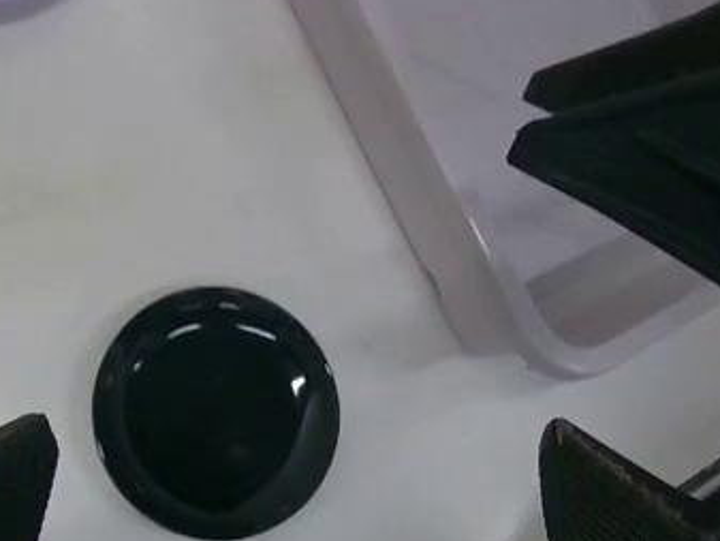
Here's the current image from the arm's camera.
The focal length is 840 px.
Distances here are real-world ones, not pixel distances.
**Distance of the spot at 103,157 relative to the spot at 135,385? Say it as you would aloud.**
Fifteen centimetres

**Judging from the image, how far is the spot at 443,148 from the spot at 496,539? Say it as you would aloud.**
Twenty-six centimetres

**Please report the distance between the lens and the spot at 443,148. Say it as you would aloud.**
Forty-nine centimetres

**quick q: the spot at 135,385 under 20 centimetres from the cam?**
No

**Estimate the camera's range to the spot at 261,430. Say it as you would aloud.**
Fifty centimetres

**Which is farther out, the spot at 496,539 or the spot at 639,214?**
The spot at 496,539

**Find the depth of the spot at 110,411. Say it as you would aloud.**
Forty-six centimetres

